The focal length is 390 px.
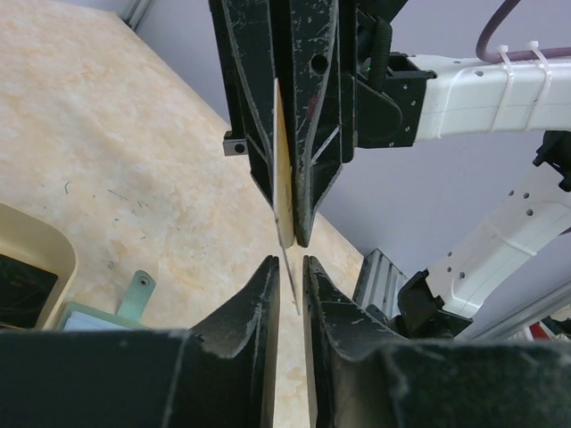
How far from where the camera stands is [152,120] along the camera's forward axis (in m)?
0.598

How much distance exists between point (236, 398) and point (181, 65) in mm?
895

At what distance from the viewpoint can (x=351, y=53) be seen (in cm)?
20.4

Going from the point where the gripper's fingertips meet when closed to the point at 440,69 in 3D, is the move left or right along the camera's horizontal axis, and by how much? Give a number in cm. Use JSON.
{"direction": "right", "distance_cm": 12.0}

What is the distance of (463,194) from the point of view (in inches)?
29.68

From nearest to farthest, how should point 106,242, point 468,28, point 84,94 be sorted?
point 106,242
point 84,94
point 468,28

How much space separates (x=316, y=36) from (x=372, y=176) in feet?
2.131

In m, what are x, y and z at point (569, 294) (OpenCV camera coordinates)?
(0.556, 0.158, 0.739)

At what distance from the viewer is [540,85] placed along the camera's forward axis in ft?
0.988

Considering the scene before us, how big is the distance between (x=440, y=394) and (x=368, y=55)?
276 mm

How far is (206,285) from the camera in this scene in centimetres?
44.1

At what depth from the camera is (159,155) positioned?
549 mm

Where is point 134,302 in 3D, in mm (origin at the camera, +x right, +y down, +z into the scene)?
(-137, 81, 351)

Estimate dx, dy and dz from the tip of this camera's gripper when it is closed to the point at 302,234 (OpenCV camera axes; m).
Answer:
(0.005, -0.011, 0.011)

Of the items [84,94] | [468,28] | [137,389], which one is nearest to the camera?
[137,389]

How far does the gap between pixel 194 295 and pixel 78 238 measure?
0.420 ft

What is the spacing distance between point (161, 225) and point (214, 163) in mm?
205

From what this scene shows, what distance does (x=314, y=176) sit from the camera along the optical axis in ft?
0.662

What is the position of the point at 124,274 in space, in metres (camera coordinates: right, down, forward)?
(-0.158, 0.059, 0.378)

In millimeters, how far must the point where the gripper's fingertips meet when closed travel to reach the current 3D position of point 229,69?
111

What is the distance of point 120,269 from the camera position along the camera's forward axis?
378 mm

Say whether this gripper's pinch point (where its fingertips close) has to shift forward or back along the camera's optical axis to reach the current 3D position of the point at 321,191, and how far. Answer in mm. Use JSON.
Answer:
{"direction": "forward", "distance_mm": 48}

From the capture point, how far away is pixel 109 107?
0.545 metres

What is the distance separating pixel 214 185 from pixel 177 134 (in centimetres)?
11.2

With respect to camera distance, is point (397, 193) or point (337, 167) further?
point (397, 193)

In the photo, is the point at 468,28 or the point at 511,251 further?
the point at 468,28
